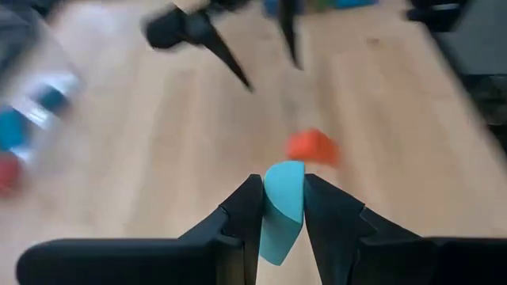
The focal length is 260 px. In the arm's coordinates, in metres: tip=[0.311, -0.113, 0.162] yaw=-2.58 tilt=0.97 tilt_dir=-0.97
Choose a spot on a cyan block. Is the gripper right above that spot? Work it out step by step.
Cyan block: at (281, 207)
Going straight down, the gripper lands at: (279, 190)
Gap right in the picture ≈ 0.000 m
Gap up in the picture ≈ -0.012 m
Picture right, in the arm's axes = (cos(yaw), sin(yaw)) = (cos(-2.58), sin(-2.58)) = (-0.846, -0.533)
Picture up, in the arm's axes = (-sin(yaw), cos(yaw)) = (0.533, -0.846)
Move = gap right × picture right + gap up × picture up = 0.000 × (-0.846, -0.533) + (-0.012) × (0.533, -0.846) = (-0.006, 0.010) m
Target = tip + move = (0.311, -0.113) + (-0.006, 0.010) = (0.305, -0.103) m
Distance to move = √((-0.006)² + 0.010²) = 0.012 m
Lined up (within 0.02 m)? 0.012 < 0.02, so yes
